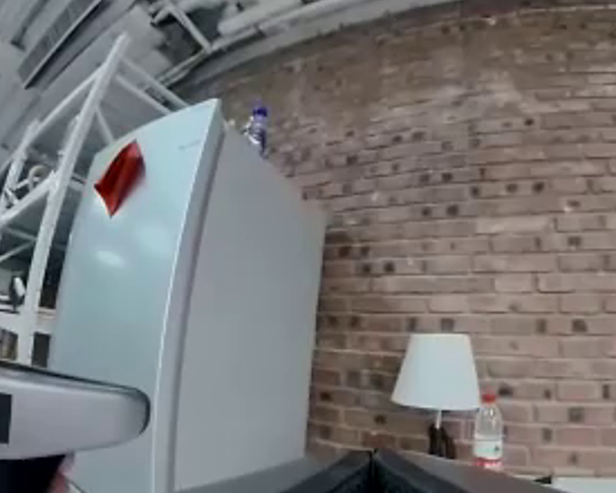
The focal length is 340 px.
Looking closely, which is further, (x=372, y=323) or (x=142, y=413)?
(x=372, y=323)

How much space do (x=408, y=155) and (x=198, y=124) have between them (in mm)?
705

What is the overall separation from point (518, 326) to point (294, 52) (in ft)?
5.257

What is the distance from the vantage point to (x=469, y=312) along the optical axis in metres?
0.852

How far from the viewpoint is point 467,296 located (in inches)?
34.15

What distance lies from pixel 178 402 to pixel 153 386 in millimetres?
56

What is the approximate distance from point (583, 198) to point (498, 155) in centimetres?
29.3

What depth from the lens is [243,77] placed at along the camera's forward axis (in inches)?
69.90

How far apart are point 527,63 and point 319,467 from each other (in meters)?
1.385

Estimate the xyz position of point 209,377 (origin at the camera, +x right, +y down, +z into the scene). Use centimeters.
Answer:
(-19.9, 25.1, 63.3)

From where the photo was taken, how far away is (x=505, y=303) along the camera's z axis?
808mm

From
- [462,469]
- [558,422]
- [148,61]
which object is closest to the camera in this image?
[462,469]

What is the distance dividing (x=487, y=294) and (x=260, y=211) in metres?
0.642

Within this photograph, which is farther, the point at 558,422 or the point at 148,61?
the point at 148,61

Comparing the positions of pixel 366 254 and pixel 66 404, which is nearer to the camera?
pixel 66 404

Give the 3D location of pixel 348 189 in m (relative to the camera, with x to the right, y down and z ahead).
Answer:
(0.139, -0.204, 1.187)

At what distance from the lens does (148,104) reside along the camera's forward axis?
47.18 inches

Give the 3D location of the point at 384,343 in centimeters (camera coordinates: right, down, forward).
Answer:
(22.2, 28.9, 95.2)

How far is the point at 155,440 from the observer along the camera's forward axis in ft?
1.655

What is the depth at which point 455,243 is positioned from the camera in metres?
0.933

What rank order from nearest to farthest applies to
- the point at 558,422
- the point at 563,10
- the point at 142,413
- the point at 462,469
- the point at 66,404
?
the point at 462,469 → the point at 66,404 → the point at 142,413 → the point at 558,422 → the point at 563,10

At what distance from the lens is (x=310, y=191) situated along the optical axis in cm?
127.1

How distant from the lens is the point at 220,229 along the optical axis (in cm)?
69.1
